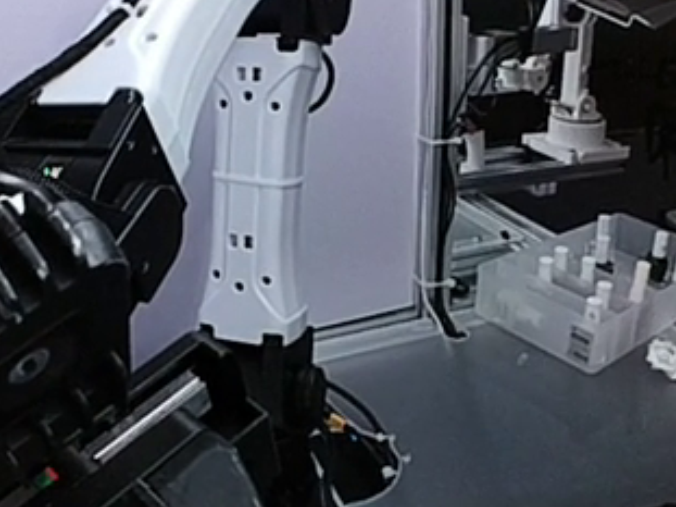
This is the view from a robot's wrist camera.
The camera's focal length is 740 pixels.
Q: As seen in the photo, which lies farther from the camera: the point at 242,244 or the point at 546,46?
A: point at 546,46
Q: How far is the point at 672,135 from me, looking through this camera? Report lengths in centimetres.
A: 290.5
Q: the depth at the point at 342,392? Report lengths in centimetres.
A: 66.1
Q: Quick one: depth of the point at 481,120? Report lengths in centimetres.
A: 128.1
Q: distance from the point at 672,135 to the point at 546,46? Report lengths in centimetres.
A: 244.6
